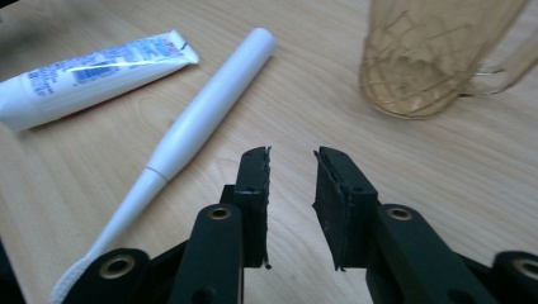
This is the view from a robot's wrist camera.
open gripper how much for the handle?
2 cm, roughly.
